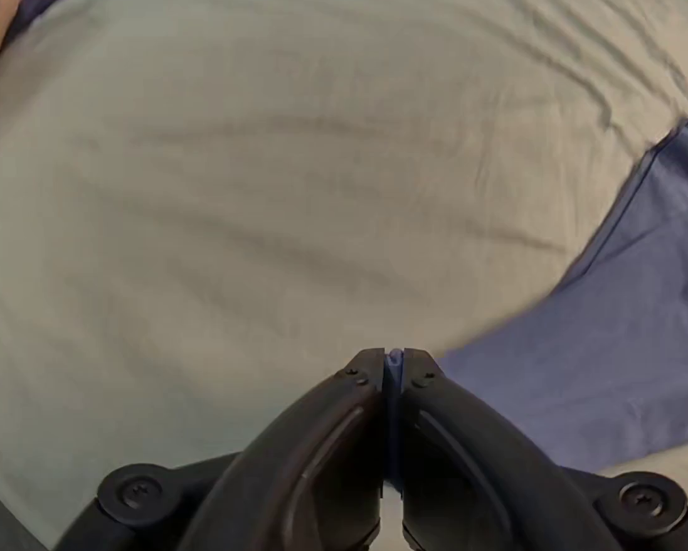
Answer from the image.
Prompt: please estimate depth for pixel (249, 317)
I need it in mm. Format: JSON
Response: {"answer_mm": 182}

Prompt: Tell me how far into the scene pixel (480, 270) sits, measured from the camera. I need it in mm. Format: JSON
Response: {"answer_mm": 183}

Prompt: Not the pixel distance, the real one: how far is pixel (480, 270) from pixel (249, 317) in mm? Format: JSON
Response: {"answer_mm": 124}

